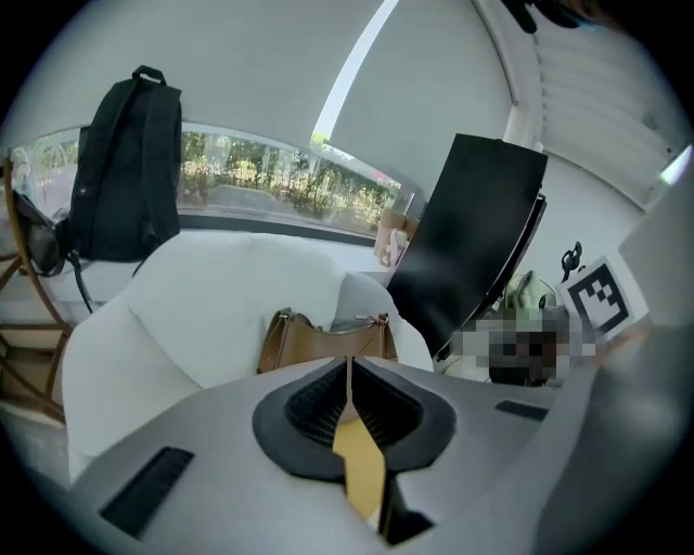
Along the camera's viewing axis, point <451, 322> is 54.4 centimeters out.
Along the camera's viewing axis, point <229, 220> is 53.2 centimeters out.
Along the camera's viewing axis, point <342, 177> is 75.0 centimeters out.
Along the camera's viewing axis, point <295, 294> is 35.5 centimeters out.
